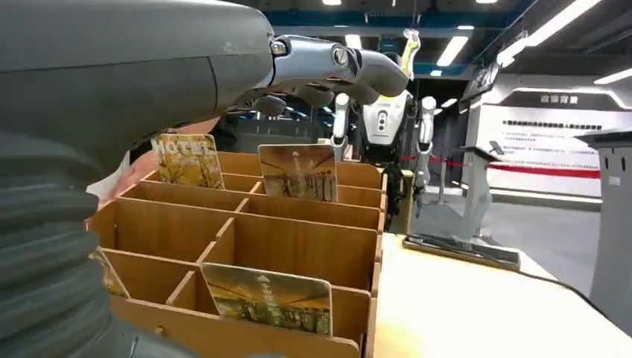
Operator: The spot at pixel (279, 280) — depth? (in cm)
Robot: Approximately 12.8 cm
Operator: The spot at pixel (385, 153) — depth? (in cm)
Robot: Approximately 253.0 cm
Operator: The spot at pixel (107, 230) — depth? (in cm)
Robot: Approximately 23.2 cm
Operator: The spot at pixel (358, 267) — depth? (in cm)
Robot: Approximately 21.1 cm
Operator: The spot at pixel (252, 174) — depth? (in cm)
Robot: Approximately 29.3 cm
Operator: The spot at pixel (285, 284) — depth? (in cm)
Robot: Approximately 12.9 cm
